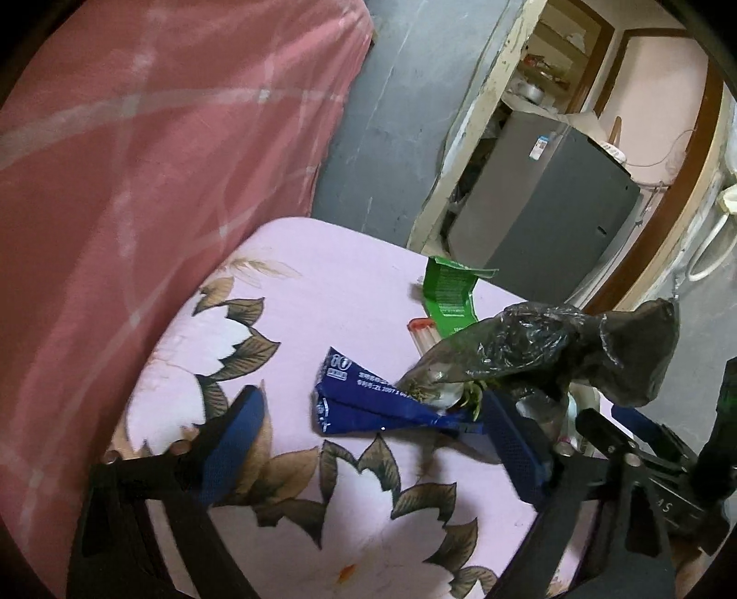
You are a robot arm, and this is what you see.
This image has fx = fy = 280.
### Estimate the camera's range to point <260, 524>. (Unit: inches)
~3.3in

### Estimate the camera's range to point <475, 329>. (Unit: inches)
~5.6in

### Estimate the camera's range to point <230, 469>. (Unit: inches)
~2.9in

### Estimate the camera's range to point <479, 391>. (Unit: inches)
~5.2in

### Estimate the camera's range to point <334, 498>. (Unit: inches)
~4.1in

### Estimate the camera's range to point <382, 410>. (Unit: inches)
~4.7in

